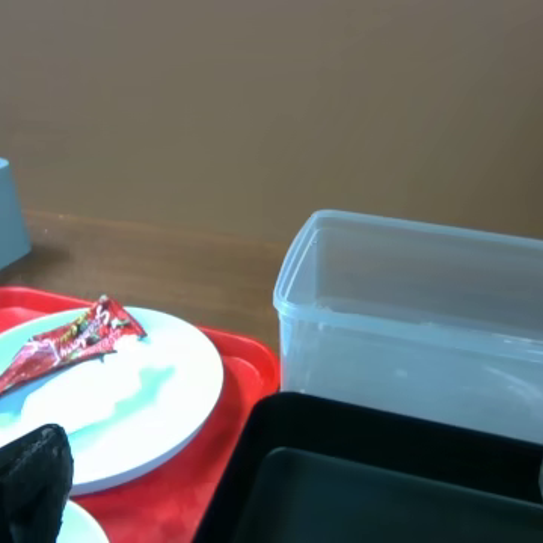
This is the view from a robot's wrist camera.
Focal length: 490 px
Q1. With respect to the gripper, is the plate at pixel (127, 442) located on the left or on the right?
A1. Should be left.

Q2. How far is the fingertip position from the black tray at pixel (346, 472)?
A2. Around 24.0 centimeters to the black tray at pixel (346, 472).

Q3. How far in front of the tool tip does the plate at pixel (127, 442) sit along the tool axis, ignoring sideways offset?
A3. Approximately 16.6 centimeters.

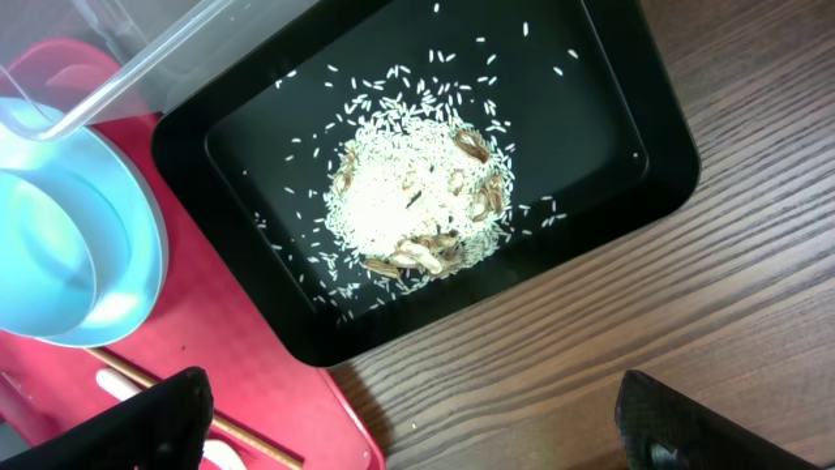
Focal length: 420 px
Q4. With respect to the gripper, is the chopstick at pixel (236, 435) located on the left or on the right?
A4. Should be left.

Q5. How far is the fingertip position from the black tray at pixel (604, 156)?
A5. Around 21.7 centimeters to the black tray at pixel (604, 156).

Q6. How far in front of the tool tip does the chopstick at pixel (236, 435) sit along the tool axis, ignoring sideways offset?
A6. Approximately 18.1 centimeters.

